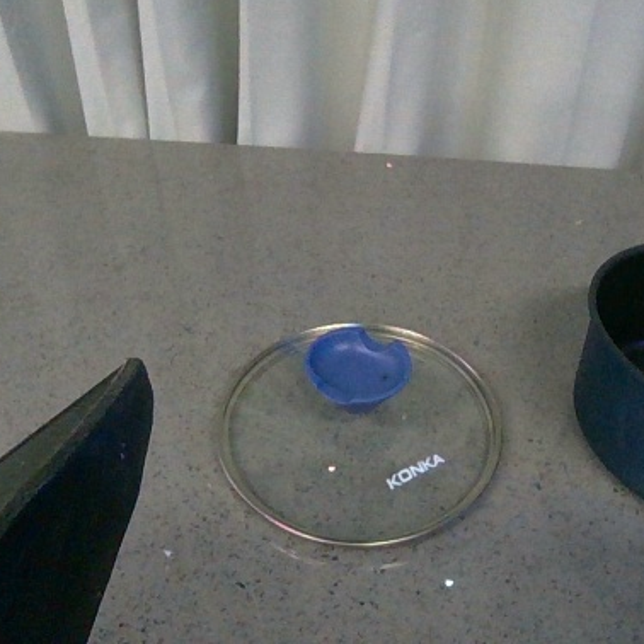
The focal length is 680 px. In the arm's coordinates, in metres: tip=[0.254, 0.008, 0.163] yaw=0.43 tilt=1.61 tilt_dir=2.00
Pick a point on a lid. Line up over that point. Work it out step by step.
Lid: at (339, 464)
Where the gripper would land: below the picture
Gap right in the picture ≈ -0.009 m
Gap up in the picture ≈ 0.202 m
Picture right, in the arm's axes = (cos(yaw), sin(yaw)) = (cos(0.43), sin(0.43)) = (0.909, 0.417)
Picture up, in the arm's axes = (-sin(yaw), cos(yaw)) = (-0.417, 0.909)
Move = gap right × picture right + gap up × picture up = -0.009 × (0.909, 0.417) + 0.202 × (-0.417, 0.909) = (-0.092, 0.180) m
New position = tip + move = (0.254, 0.008) + (-0.092, 0.180) = (0.162, 0.188) m
Length of the move = √((-0.092)² + 0.180²) = 0.202 m
Lined up before moving (within 0.02 m)? 0.202 ≥ 0.02, so no
